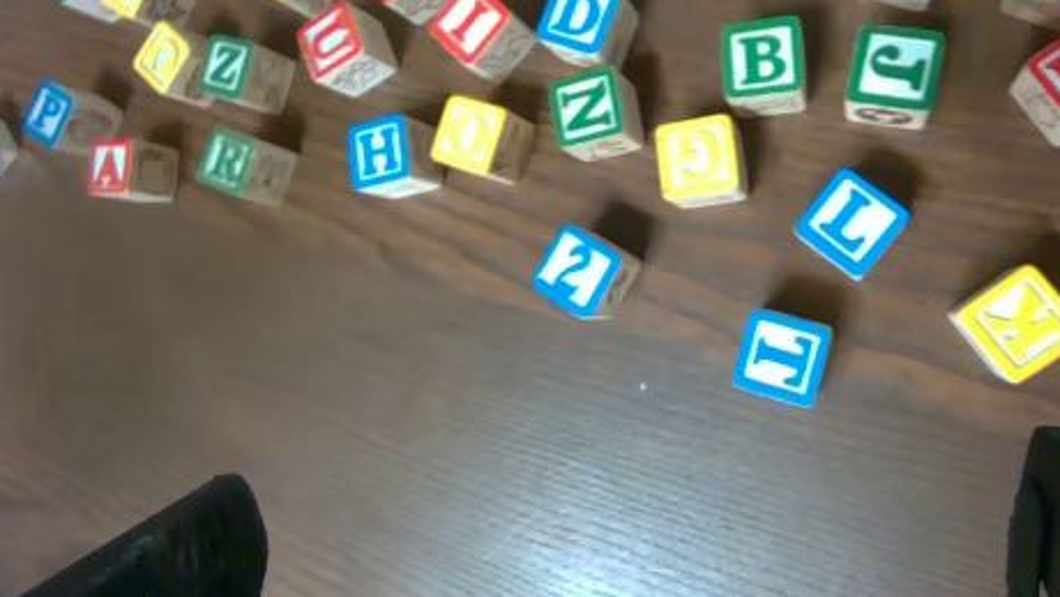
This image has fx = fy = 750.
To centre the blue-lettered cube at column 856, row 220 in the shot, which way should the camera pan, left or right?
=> right
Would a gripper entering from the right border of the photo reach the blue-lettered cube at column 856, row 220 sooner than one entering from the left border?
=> yes
